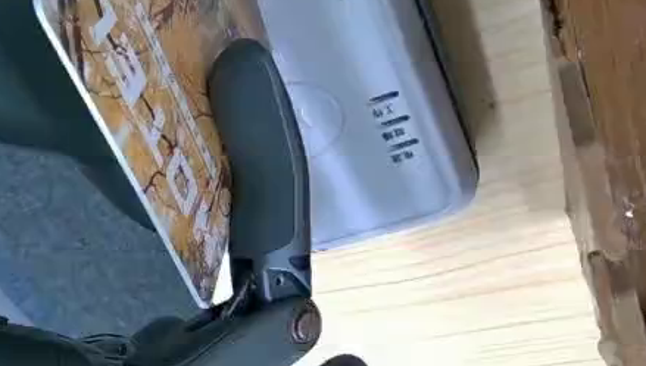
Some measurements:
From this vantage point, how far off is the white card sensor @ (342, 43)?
Measured from the camera, the white card sensor @ (342, 43) is 160 mm away.

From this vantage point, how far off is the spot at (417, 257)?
Measured from the camera, the spot at (417, 257) is 249 mm away.

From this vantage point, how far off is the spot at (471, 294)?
Measured from the camera, the spot at (471, 294) is 259 mm away.

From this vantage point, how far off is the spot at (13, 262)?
Measured from the camera, the spot at (13, 262) is 1441 mm away.

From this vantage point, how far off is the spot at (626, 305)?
Measured from the camera, the spot at (626, 305) is 106 mm away.

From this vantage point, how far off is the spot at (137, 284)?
Measured from the camera, the spot at (137, 284) is 1462 mm away.

